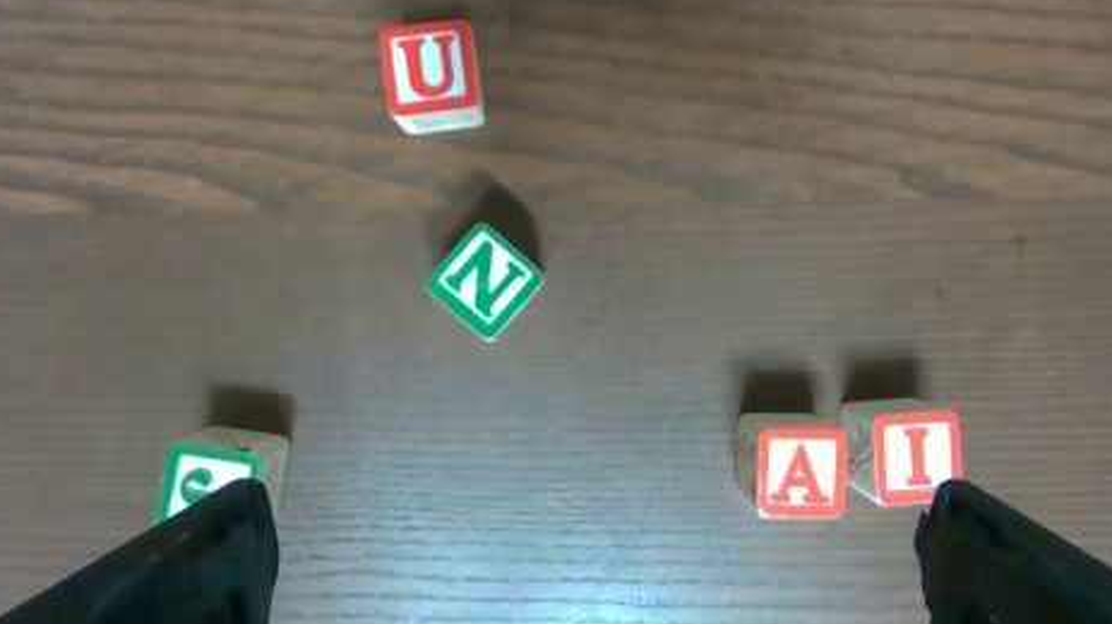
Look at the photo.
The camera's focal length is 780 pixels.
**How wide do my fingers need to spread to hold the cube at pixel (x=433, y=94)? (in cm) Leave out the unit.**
3.2

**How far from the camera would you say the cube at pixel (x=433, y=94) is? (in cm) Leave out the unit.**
25.7

